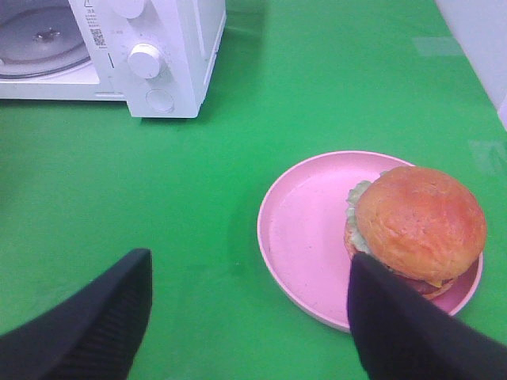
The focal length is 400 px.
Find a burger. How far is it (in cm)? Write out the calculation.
Location: (418, 220)
Endpoints: (353, 187), (476, 259)
Size in the image = √((476 − 353)² + (259 − 187)²) = 143 px
True size ≈ 11.7 cm
Distance = focal length × true size ÷ size in the image = 400 × 11.7 ÷ 143 = 32.7 cm
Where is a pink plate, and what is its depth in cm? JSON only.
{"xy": [305, 229], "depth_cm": 41.3}
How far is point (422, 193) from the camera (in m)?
0.318
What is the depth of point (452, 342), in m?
0.075
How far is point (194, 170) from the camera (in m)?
0.480
